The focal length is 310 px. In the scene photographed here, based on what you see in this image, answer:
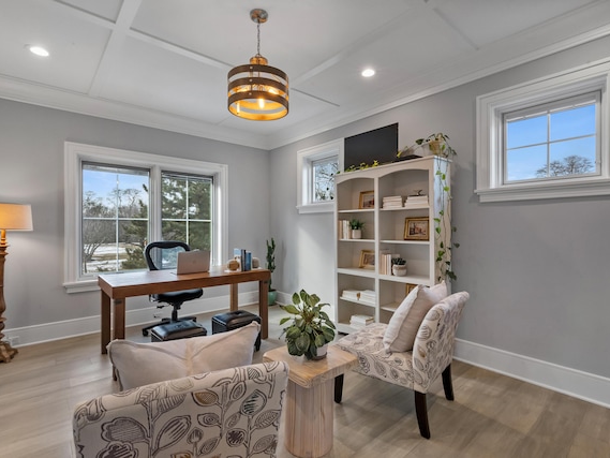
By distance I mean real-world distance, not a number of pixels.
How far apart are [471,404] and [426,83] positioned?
9.28 ft

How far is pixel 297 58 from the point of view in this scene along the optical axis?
279cm

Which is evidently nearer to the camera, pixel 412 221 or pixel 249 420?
pixel 249 420

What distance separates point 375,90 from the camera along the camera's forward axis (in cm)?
342

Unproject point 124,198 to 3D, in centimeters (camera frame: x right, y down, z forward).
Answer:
(-232, -39, 402)

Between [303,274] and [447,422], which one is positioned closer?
[447,422]

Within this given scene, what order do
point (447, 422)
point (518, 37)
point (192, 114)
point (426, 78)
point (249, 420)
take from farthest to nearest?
1. point (192, 114)
2. point (426, 78)
3. point (518, 37)
4. point (447, 422)
5. point (249, 420)

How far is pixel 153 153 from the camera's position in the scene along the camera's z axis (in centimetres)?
411

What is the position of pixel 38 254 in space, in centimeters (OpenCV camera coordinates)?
(-287, 28, 335)

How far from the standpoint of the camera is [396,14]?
2215 millimetres

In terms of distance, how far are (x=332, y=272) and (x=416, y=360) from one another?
2.36m

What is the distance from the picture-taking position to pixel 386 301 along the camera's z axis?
329 centimetres

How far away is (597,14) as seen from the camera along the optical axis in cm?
212

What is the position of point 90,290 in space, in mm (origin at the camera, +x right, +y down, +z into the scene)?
(-2511, 715, 3652)

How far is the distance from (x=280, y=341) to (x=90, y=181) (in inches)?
117

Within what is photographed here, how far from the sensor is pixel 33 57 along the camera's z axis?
9.04 ft

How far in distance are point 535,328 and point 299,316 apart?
2.00 m

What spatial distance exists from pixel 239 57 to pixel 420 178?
206 cm

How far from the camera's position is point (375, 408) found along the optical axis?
7.07ft

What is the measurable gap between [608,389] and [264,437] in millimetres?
2524

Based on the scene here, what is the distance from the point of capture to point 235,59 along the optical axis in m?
2.80

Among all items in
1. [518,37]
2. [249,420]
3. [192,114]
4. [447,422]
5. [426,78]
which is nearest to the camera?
[249,420]

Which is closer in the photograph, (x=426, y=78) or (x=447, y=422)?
(x=447, y=422)
